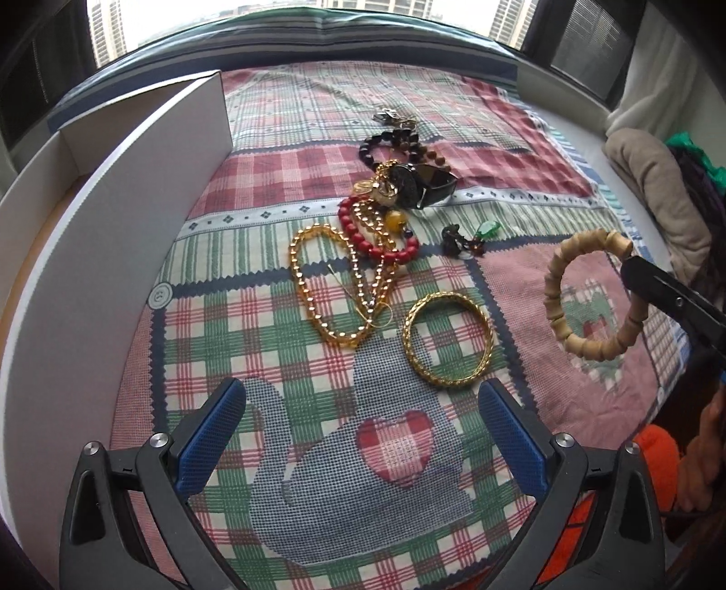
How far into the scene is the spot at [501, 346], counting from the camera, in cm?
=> 18.3 centimetres
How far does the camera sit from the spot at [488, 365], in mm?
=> 176 millimetres
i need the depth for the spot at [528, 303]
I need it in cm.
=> 20.2 centimetres
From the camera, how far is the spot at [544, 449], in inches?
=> 2.4 inches
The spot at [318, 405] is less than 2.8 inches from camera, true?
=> nope
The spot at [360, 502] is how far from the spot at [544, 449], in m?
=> 0.110 metres
